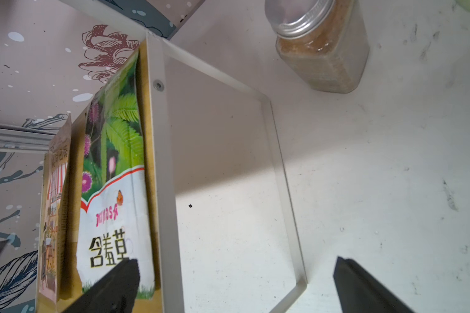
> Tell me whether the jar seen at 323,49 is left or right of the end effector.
Right for the jar seen at 323,49.
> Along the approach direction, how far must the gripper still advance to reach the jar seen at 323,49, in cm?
That'd be 9.5cm.
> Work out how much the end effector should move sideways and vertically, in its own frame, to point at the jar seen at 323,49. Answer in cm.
Shift 5.9cm to the right and 8.1cm up.
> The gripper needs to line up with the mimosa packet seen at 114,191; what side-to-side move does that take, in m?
It comes to 0.078m to the left.
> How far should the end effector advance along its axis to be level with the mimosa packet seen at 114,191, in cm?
Roughly 4.4cm ahead of the tips.
